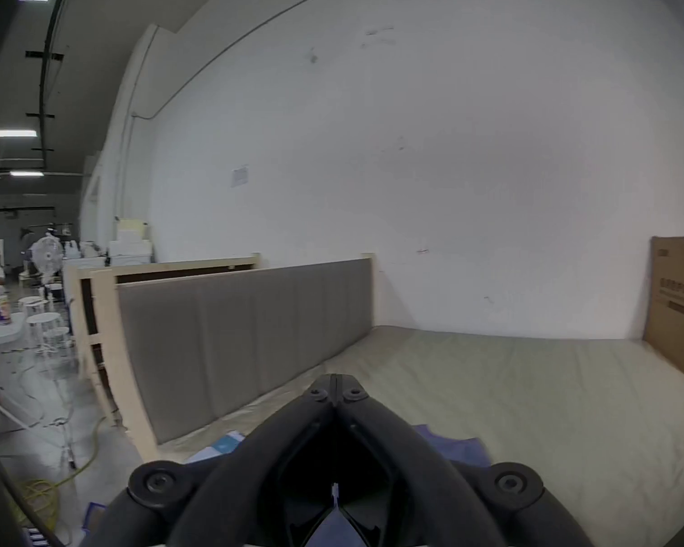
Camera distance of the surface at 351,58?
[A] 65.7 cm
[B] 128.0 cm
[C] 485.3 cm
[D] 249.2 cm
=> B
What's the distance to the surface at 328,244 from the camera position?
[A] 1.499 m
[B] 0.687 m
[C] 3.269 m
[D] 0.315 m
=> A
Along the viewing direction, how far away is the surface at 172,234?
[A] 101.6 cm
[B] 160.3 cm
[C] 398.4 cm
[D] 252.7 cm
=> D
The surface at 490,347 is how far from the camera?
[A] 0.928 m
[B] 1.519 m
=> A
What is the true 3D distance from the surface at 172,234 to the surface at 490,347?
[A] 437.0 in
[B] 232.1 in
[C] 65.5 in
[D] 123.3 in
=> D
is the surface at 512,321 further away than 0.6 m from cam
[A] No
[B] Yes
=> B
